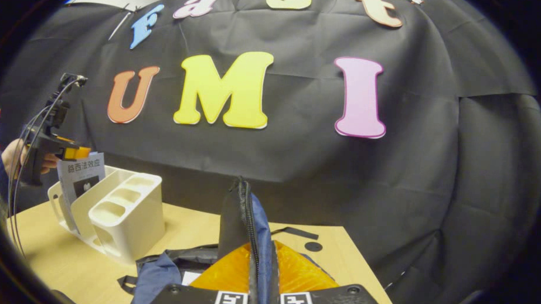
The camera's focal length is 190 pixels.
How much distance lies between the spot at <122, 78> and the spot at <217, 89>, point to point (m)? 0.552 metres.
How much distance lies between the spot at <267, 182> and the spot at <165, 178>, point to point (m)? 0.387 metres.
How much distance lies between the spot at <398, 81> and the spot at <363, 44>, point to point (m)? 0.190 metres.
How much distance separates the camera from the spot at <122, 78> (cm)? 65.5 centimetres.
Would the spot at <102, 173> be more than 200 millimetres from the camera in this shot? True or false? True.
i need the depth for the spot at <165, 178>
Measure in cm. 63.8 centimetres.
